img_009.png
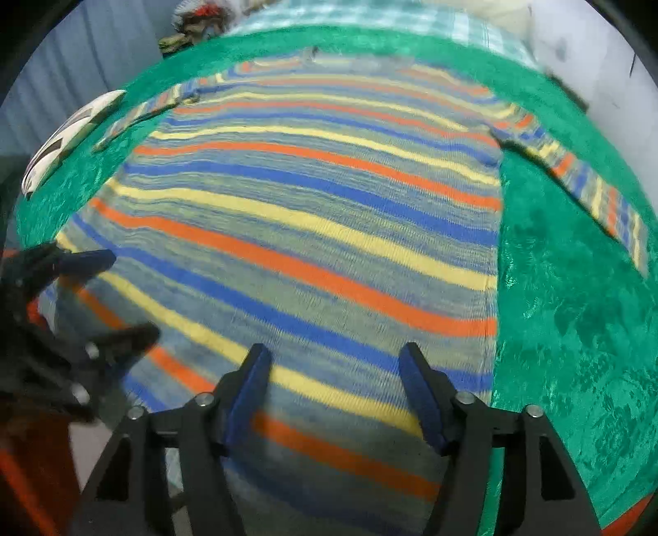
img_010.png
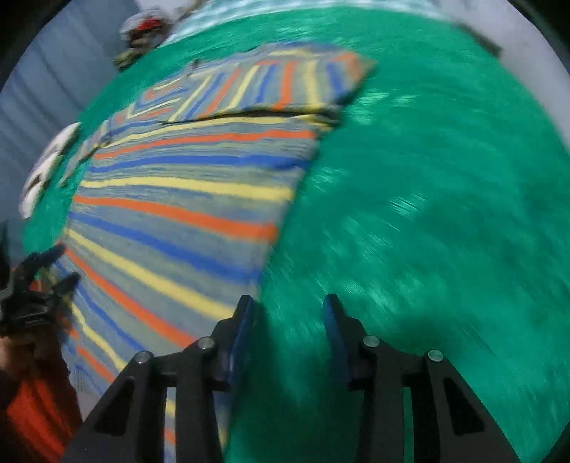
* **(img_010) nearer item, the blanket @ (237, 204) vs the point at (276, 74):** the blanket @ (237, 204)
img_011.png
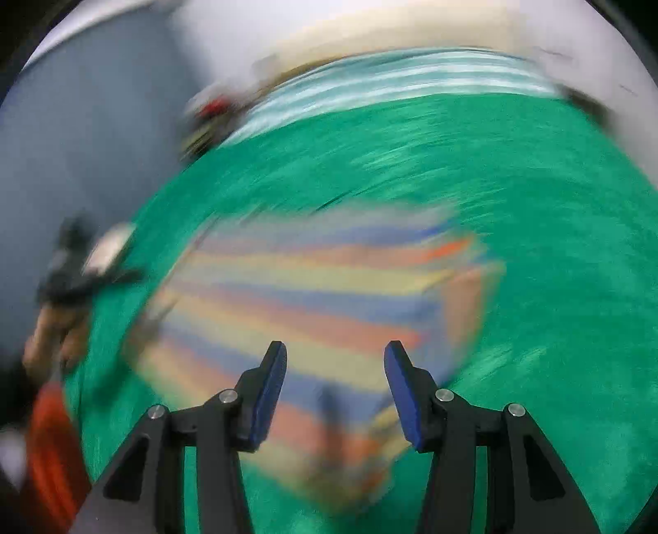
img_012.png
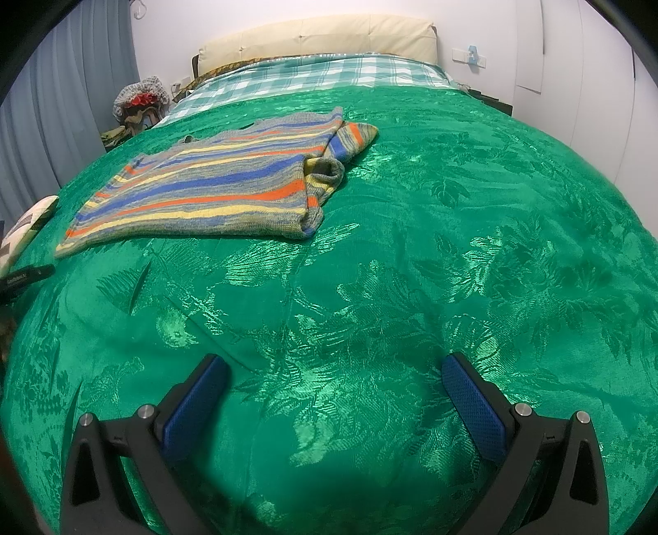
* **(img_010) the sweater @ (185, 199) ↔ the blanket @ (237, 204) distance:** 0.052 m
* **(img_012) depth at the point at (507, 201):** 0.166 m
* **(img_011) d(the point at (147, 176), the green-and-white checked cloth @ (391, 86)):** 1.866 m
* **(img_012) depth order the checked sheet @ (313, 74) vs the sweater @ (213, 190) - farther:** the checked sheet
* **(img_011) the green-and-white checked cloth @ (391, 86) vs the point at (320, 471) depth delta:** 0.710 m
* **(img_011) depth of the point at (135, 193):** 1.480 m
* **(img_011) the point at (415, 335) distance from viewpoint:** 0.174 m
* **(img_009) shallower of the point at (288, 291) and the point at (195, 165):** the point at (288, 291)
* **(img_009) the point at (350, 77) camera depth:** 0.227 m
